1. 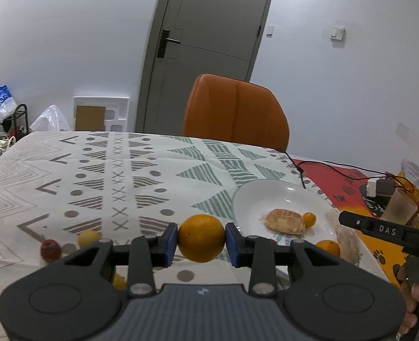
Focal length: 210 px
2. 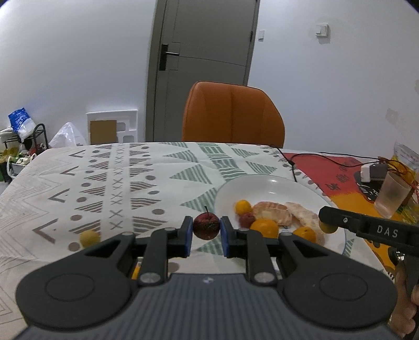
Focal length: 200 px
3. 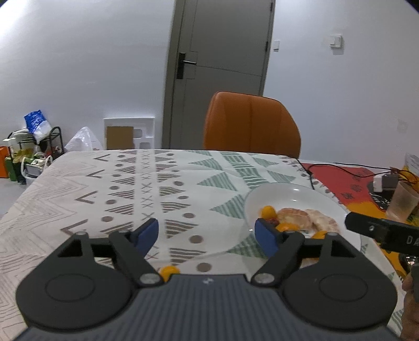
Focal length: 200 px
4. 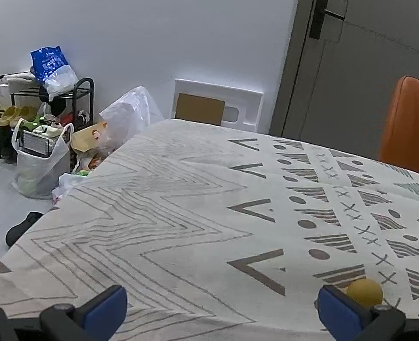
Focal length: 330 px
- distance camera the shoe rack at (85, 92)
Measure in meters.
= 1.65
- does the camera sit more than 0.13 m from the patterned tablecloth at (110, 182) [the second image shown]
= yes
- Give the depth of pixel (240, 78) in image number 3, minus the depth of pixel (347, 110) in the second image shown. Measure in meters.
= 0.83
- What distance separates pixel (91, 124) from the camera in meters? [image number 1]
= 1.41
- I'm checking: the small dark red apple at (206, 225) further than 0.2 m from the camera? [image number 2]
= no
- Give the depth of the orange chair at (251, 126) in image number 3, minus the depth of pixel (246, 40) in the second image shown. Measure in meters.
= -0.60
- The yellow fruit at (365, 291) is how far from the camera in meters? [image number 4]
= 0.20
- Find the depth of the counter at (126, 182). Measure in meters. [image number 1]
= 0.30
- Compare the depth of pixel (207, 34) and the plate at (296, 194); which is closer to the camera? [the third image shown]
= plate at (296, 194)
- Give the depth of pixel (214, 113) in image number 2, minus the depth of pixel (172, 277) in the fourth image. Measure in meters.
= 0.53
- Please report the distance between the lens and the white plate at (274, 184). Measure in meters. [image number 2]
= 0.33
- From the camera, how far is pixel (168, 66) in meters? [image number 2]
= 1.40
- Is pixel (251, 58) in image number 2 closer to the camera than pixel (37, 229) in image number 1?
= no
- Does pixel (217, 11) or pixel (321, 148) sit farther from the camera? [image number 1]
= pixel (217, 11)
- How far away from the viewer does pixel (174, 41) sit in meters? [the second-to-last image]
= 1.31
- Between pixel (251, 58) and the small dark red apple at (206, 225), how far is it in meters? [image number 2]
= 1.81
